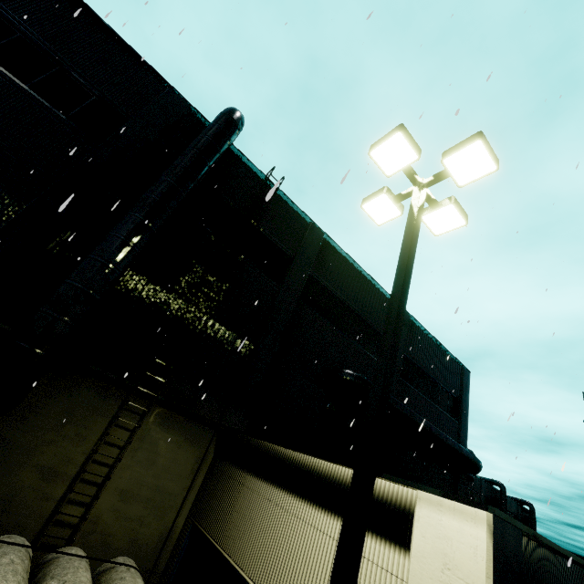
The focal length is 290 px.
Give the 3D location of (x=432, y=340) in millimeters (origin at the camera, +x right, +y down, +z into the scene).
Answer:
(9444, 3292, 19688)

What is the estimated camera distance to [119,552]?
25.1 ft

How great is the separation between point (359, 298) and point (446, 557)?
12.8m

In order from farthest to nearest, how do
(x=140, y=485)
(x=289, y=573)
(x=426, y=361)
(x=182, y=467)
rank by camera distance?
(x=426, y=361) → (x=182, y=467) → (x=140, y=485) → (x=289, y=573)

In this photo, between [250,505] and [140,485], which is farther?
[140,485]

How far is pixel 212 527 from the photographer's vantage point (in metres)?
7.48

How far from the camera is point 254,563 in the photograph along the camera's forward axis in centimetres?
595

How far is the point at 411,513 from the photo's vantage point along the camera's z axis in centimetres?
442

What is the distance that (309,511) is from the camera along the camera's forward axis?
5695 millimetres

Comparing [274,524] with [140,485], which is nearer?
[274,524]

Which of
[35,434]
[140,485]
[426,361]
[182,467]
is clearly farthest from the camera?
[426,361]

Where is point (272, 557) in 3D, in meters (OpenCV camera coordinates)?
(-0.38, 5.21, 5.71)

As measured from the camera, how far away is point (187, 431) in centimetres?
928

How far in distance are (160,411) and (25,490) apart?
10.6 ft

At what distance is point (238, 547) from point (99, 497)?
13.2ft

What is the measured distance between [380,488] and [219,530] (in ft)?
15.6

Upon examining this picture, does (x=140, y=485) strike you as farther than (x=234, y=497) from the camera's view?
Yes

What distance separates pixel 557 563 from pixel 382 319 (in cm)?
1224

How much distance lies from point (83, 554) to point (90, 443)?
8.36ft

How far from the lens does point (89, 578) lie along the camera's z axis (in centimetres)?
532

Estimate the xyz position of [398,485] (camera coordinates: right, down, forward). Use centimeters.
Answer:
(174, 317, 477)

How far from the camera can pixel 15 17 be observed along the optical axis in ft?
29.2

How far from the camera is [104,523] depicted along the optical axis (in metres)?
7.59
